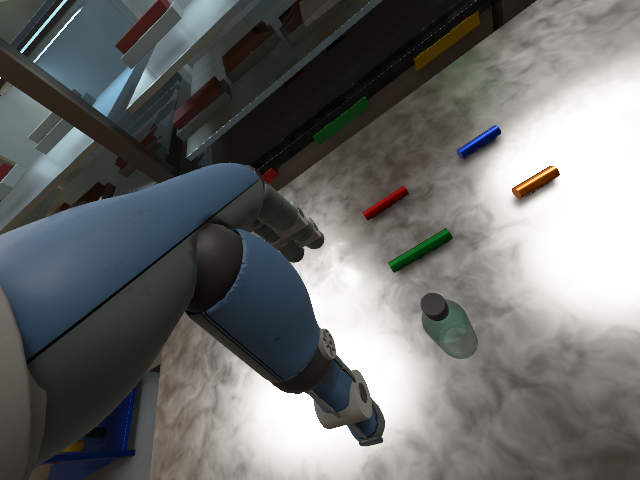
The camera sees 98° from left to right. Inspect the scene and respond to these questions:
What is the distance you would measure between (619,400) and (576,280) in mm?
180

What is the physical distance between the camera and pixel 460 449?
1.480 ft

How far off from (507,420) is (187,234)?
560 mm

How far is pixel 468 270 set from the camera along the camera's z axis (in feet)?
1.90

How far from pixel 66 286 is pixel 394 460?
0.60m

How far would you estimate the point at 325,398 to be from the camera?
0.16 meters

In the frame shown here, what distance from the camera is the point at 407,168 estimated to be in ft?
2.62

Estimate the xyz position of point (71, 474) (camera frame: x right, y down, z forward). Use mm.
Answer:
(-1886, 1780, 2117)

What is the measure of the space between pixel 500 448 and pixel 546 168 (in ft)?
1.71

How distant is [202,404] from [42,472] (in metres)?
3.15

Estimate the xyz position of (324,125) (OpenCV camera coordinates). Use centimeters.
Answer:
(1.9, -47.1, 114.8)

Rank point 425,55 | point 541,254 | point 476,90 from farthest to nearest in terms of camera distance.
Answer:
point 425,55 > point 476,90 > point 541,254

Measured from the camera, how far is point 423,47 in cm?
104.3

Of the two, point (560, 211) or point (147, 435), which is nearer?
point (560, 211)

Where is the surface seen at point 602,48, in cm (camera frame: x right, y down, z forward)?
(67.4, -45.7, 66.5)

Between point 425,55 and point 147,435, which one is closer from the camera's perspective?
point 425,55

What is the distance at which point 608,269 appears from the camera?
0.47 m

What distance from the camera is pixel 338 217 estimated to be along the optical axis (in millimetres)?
844

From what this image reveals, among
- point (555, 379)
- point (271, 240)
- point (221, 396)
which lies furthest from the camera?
point (221, 396)

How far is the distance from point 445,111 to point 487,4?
1.831 feet

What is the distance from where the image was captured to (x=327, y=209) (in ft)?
2.90

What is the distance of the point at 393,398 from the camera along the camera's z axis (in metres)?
0.54

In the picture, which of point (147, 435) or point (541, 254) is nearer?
point (541, 254)
